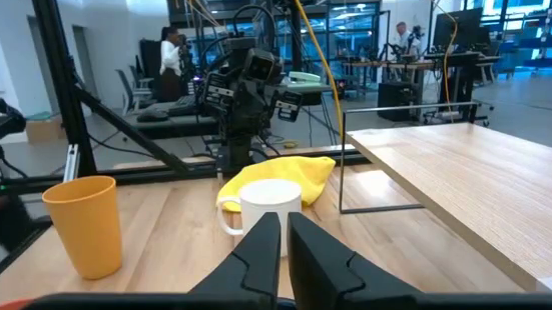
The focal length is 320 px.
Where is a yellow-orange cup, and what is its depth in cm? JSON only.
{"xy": [79, 200], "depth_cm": 38.1}
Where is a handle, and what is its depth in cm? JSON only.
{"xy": [232, 231], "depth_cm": 49.8}
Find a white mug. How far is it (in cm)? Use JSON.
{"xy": [268, 195], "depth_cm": 43.7}
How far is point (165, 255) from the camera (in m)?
0.47
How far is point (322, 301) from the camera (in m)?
0.07
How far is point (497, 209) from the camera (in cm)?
24.5
